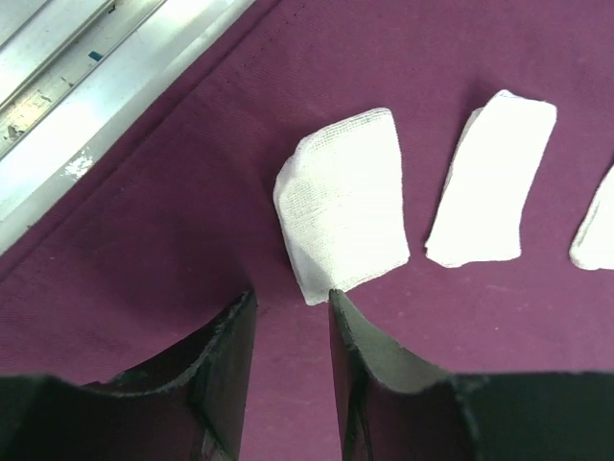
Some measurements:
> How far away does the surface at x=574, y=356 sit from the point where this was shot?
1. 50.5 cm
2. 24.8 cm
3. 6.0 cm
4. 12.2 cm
2. 24.8 cm
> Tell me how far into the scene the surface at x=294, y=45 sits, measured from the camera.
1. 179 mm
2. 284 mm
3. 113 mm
3. 113 mm
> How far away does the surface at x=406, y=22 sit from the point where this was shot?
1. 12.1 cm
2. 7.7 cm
1. 12.1 cm
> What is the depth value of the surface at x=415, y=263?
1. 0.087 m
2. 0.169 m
2. 0.169 m
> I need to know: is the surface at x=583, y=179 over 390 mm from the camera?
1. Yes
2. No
2. No
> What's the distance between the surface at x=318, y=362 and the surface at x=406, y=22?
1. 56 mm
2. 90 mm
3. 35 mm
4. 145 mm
4. 145 mm
